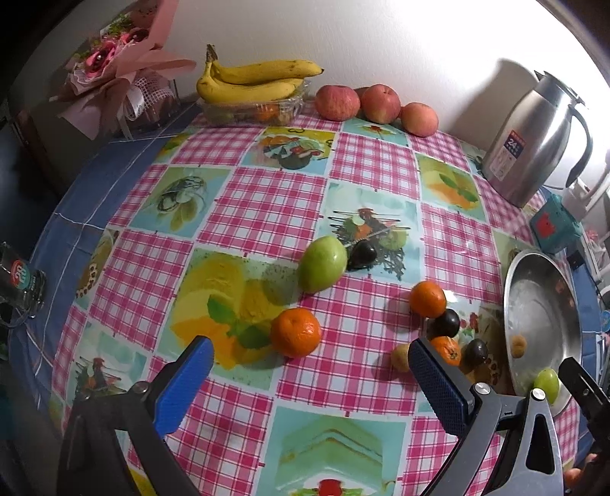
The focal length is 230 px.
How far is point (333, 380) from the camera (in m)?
0.180
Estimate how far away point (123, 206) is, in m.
0.257
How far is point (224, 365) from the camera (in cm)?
18.0
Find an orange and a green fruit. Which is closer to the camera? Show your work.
Orange: at (295, 329), depth: about 16.6 cm
Green fruit: at (323, 262), depth: about 19.1 cm
Comparison: 16.6 < 19.1
Closer: orange
